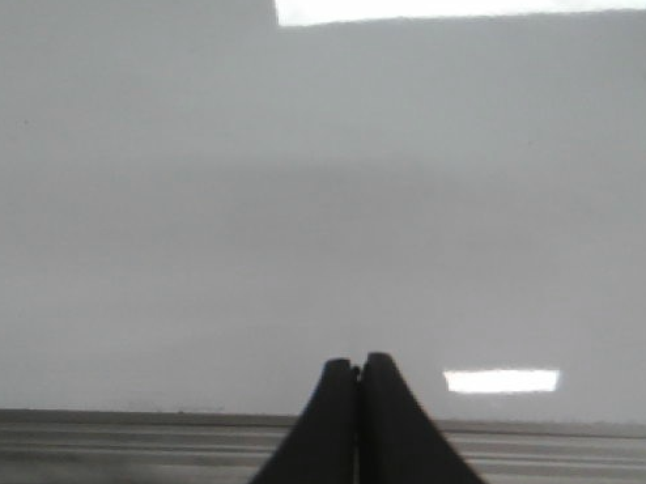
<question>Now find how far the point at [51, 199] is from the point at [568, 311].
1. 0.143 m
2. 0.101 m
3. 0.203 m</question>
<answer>1. 0.143 m</answer>
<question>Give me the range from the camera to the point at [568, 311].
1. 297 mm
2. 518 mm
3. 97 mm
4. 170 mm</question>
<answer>4. 170 mm</answer>
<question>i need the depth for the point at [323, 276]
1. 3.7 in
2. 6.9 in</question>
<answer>2. 6.9 in</answer>
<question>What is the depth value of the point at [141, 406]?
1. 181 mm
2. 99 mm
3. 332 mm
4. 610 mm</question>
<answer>1. 181 mm</answer>
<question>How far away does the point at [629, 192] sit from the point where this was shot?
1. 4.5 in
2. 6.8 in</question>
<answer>2. 6.8 in</answer>
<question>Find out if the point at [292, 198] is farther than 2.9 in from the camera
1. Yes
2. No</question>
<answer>1. Yes</answer>
